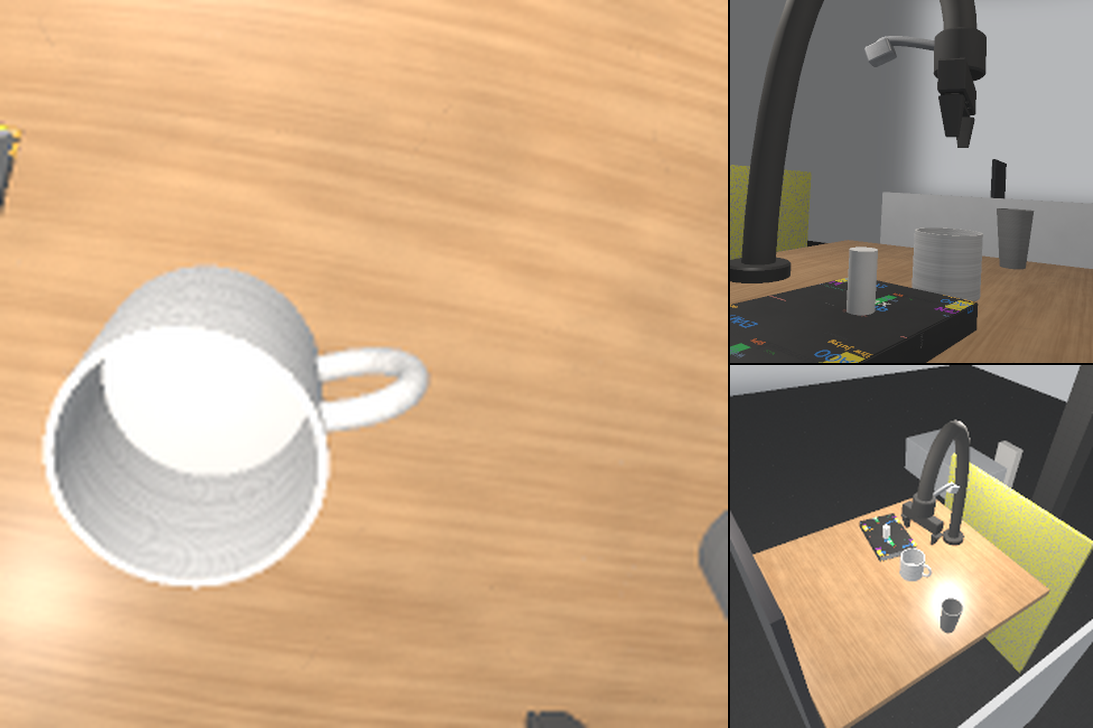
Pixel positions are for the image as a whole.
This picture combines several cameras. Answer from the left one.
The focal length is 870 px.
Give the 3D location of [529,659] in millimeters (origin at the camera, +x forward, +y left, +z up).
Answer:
(395, -81, -140)

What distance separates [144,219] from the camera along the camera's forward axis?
12.42 inches

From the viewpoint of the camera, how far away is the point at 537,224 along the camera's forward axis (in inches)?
12.90

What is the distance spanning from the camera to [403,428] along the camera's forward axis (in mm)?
351

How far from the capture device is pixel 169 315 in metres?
0.258

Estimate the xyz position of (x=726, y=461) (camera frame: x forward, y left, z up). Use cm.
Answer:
(36.8, -16.4, -4.2)

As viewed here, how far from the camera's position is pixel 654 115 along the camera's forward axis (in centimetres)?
31.7

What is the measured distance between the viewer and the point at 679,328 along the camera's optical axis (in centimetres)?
34.6

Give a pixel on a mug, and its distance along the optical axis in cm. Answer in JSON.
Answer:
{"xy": [206, 428], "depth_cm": 34.0}

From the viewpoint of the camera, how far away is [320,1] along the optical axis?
29.5 cm

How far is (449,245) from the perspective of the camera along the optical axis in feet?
1.076
